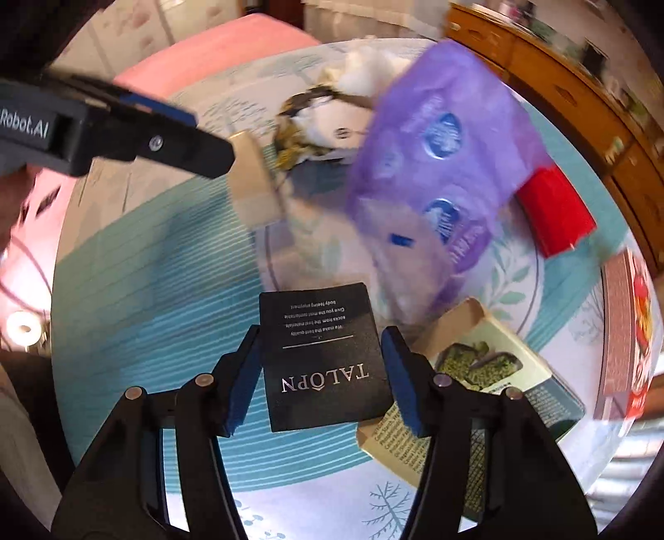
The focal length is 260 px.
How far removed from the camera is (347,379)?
10.2 cm

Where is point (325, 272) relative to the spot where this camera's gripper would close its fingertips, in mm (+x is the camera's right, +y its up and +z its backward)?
(-1, 31, -1)

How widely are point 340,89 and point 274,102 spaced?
10.1 cm

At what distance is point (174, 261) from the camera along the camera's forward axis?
13.9cm

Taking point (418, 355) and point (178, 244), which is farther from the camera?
point (178, 244)

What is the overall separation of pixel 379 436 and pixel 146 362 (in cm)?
12.8

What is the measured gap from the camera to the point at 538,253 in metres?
0.127

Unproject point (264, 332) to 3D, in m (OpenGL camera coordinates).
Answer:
(-0.027, -0.032, -0.110)

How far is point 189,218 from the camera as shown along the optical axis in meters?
0.151

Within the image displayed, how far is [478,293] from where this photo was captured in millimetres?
120

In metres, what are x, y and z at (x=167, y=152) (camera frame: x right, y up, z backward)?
(-0.063, 0.044, -0.082)

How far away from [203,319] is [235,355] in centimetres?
4.5

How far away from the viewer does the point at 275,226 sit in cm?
14.3

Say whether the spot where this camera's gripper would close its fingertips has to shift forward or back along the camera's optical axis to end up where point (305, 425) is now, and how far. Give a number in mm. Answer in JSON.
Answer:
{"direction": "back", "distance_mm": 38}

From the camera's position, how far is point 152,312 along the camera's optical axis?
0.125 metres

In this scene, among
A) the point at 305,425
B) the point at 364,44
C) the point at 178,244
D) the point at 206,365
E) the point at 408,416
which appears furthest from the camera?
the point at 364,44

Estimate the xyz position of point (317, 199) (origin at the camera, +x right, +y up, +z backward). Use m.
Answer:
(-0.004, 0.037, -0.150)

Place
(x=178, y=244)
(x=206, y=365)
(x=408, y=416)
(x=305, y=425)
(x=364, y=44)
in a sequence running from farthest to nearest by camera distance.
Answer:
1. (x=364, y=44)
2. (x=178, y=244)
3. (x=206, y=365)
4. (x=305, y=425)
5. (x=408, y=416)

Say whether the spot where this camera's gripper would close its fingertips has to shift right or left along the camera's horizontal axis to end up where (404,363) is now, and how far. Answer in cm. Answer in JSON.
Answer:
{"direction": "right", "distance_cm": 2.8}

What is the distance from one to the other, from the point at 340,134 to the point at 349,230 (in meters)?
0.052

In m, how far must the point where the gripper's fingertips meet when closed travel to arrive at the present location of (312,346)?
0.022

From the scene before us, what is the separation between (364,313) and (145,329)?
126 millimetres

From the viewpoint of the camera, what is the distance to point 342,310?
0.386ft

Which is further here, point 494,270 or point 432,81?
point 494,270

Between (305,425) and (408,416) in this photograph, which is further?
(305,425)

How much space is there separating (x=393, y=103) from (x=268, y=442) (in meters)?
0.159

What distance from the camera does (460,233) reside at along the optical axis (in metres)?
0.107
